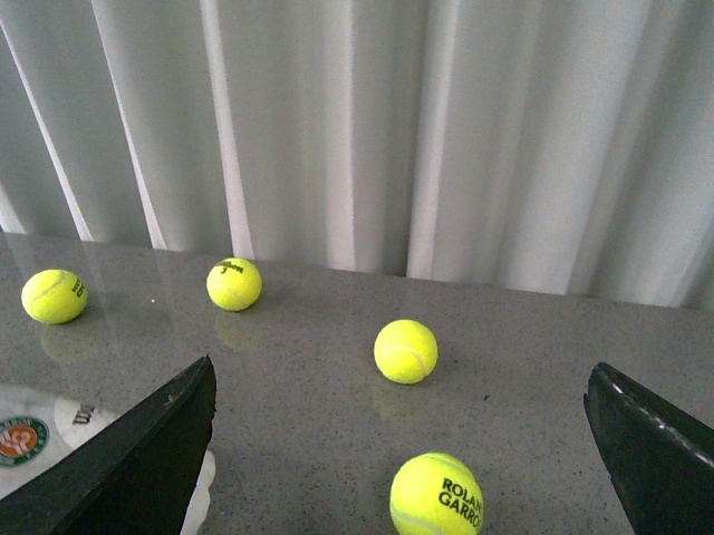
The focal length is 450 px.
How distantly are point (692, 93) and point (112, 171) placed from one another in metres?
0.786

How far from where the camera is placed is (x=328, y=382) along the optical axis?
47.9cm

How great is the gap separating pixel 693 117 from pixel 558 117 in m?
0.152

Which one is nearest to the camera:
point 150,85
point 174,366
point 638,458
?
point 638,458

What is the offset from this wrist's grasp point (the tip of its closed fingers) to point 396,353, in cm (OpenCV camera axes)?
(3.2, 6.0, 35.3)

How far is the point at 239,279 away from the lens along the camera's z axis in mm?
553

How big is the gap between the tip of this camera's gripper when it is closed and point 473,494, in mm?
249

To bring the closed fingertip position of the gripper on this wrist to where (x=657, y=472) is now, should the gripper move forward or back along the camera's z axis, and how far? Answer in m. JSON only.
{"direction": "back", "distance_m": 0.022}

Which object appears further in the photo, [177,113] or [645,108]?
[177,113]

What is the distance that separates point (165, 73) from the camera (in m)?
0.585

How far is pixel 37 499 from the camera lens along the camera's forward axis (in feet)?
0.198

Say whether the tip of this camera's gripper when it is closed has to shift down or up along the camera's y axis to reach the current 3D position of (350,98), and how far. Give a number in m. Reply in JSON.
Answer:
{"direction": "up", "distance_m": 0.236}

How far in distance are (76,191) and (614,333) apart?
79.5cm

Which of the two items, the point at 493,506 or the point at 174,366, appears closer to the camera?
the point at 493,506

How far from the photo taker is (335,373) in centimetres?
49.1

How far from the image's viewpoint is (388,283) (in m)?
0.656

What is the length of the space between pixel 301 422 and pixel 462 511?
0.619 ft

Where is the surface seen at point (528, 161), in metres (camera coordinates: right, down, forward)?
(0.223, -0.146, 0.578)

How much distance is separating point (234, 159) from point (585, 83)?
44.7 centimetres

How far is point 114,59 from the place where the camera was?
54.9 cm

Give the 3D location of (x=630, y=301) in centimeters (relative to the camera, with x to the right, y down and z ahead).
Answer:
(40.1, 4.2, 64.6)

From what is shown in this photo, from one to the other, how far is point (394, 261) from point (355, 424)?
31.8cm

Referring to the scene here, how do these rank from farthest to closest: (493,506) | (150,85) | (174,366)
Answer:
1. (150,85)
2. (174,366)
3. (493,506)

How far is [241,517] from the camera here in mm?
350

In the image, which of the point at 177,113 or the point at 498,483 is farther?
the point at 177,113

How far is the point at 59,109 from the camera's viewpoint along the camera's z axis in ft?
2.014

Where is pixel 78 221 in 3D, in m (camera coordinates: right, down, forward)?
(-0.452, -0.084, 0.715)
